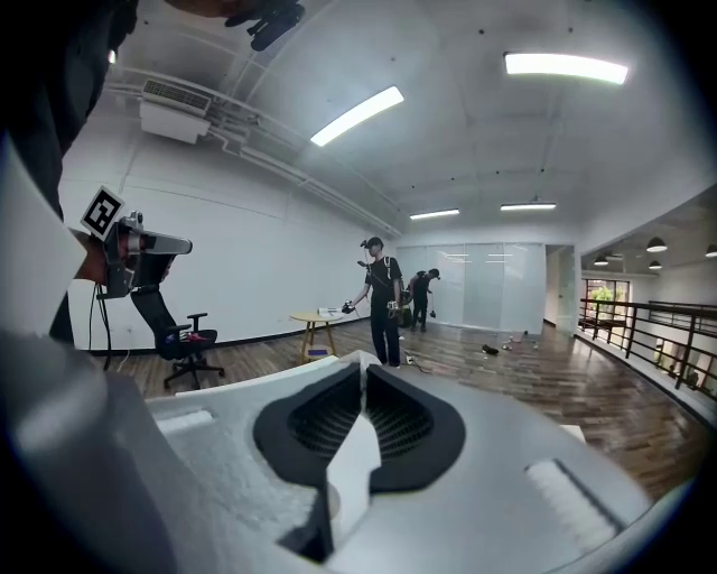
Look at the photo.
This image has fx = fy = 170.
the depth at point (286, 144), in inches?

Roughly 76 in.

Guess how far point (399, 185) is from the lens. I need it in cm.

Somewhere near 379 cm.

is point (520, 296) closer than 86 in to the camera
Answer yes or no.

no

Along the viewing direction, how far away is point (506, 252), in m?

Point (506, 252) sits about 3.45 m away.

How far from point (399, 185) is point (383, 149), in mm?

Straight line: 1254 mm.

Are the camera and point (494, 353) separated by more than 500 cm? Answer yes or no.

no

